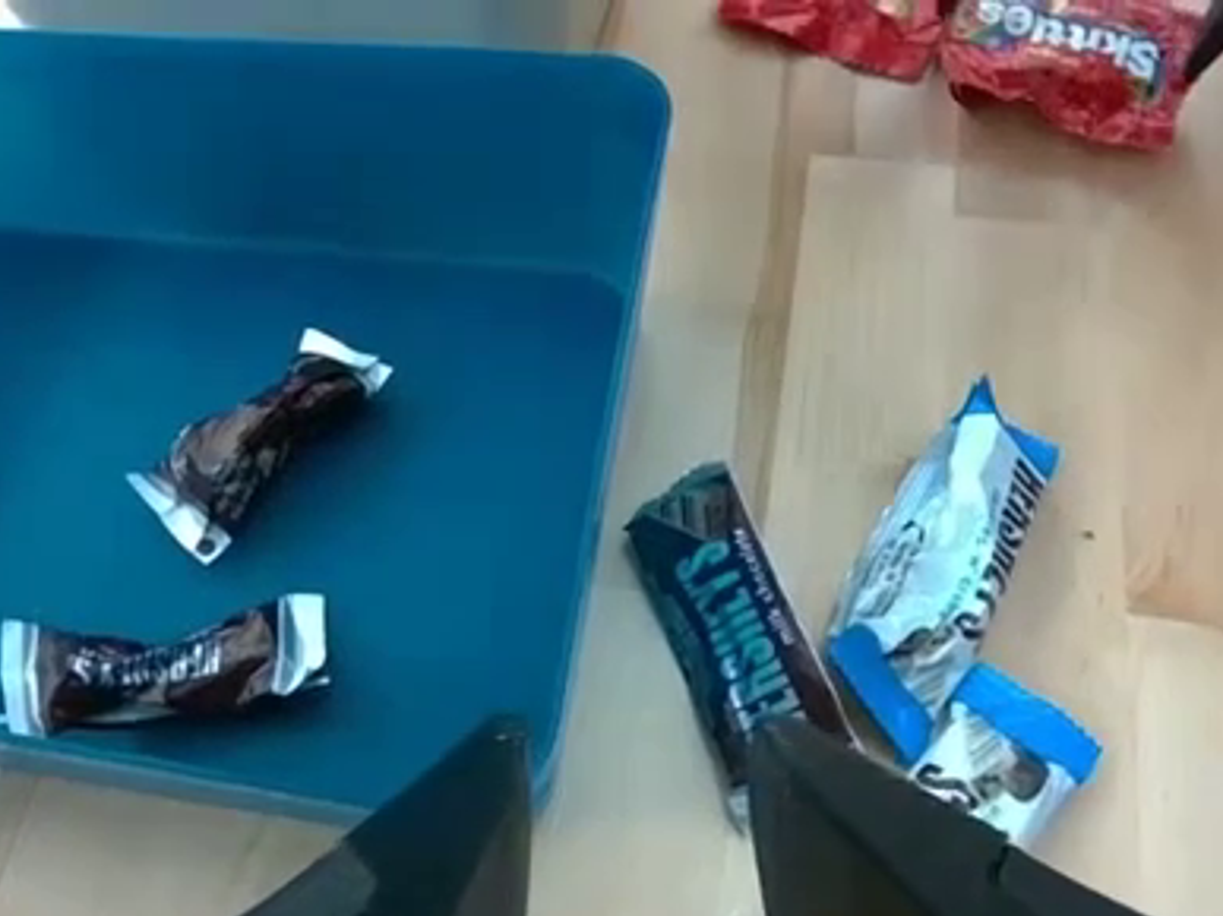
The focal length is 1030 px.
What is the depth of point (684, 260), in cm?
30.1
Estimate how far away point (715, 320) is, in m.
0.291
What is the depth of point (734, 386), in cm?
28.0
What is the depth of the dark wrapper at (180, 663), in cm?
23.1
